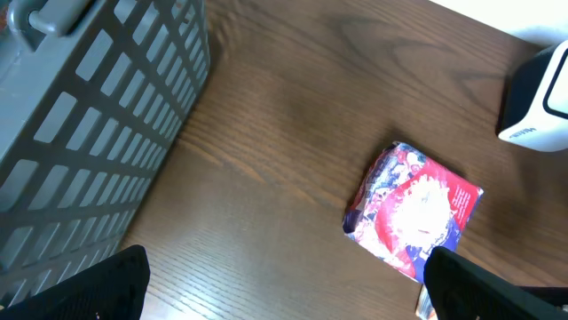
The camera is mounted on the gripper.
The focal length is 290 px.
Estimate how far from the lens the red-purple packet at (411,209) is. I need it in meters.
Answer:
0.322
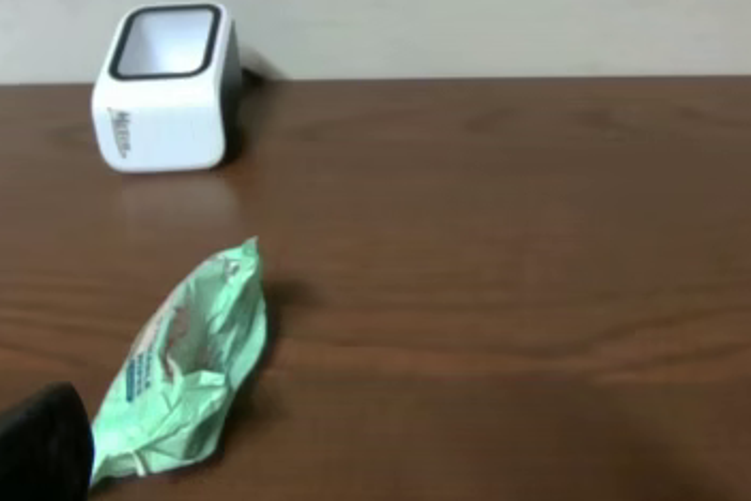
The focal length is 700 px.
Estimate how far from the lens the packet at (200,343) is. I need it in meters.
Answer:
0.290
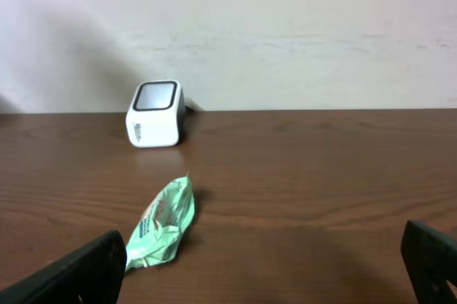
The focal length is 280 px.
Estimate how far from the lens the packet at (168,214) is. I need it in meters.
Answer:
0.290
